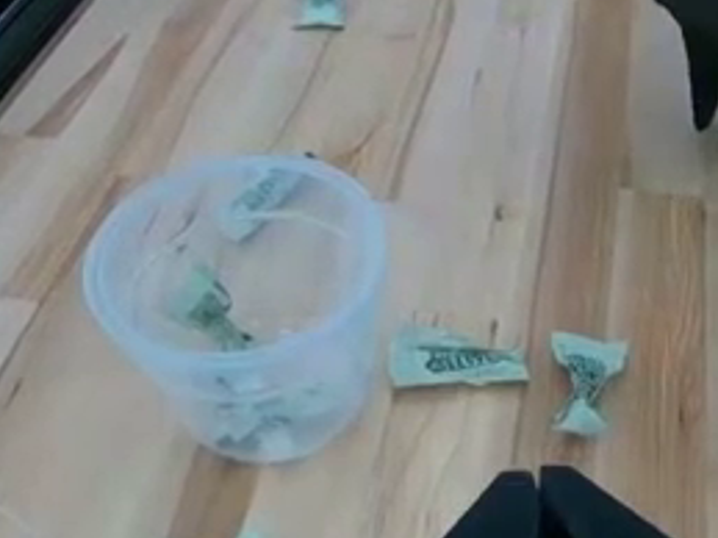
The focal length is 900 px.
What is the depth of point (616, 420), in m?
0.370
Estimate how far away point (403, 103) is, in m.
0.507
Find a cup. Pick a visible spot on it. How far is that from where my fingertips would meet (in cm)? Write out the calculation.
Where the fingertips would meet: pixel (547, 510), depth ≈ 11.0 cm
Cup: pixel (231, 270), depth ≈ 37.8 cm
Ahead = object depth − fingertip depth = 37.8 − 11.0 = 26.8 cm
Right of the fingertips ≈ -10.8 cm
Down from the fingertips ≈ -5.4 cm
Straight-line distance = √(ahead² + right² + down²) = √(26.8² + (-10.8)² + (-5.4)²) = 29.4 cm
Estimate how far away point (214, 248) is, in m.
0.365
